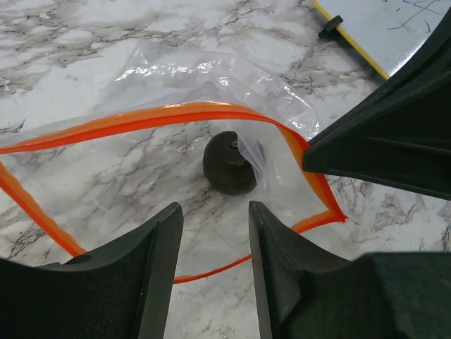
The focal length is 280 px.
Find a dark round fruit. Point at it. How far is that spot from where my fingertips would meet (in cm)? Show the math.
Where the fingertips would meet: at (214, 207), depth ~ 14.9 cm
Dark round fruit: at (229, 163), depth ~ 26.2 cm
Ahead = object depth - fingertip depth = 26.2 - 14.9 = 11.3 cm
Right of the fingertips ~ 0.8 cm
Down from the fingertips ~ -2.8 cm
Total distance = sqrt(ahead**2 + right**2 + down**2) = sqrt(11.3**2 + 0.8**2 + (-2.8)**2) = 11.7 cm
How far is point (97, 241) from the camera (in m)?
0.245
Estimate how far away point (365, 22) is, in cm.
44.1
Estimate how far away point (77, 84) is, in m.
0.308
